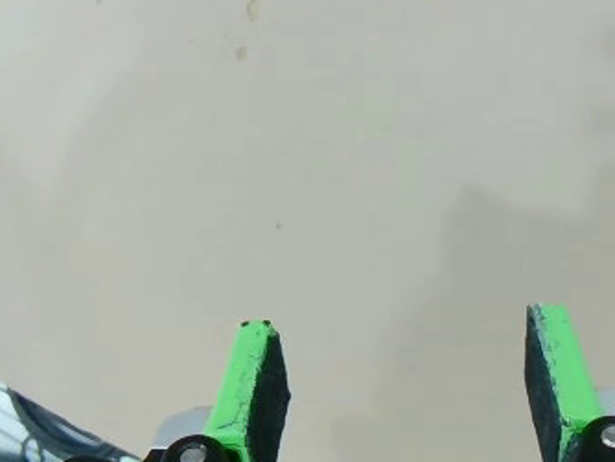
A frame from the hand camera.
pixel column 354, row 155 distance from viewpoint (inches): 12.5
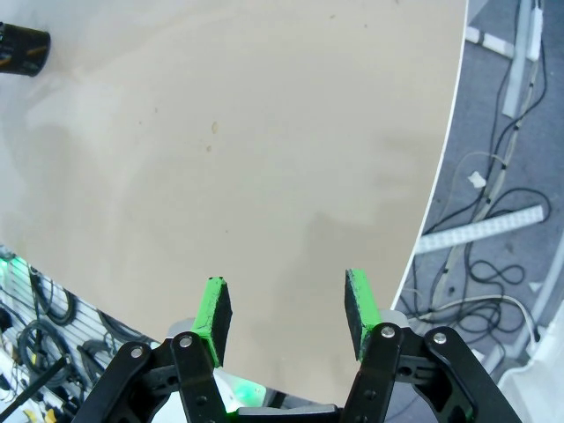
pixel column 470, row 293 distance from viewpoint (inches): 44.1
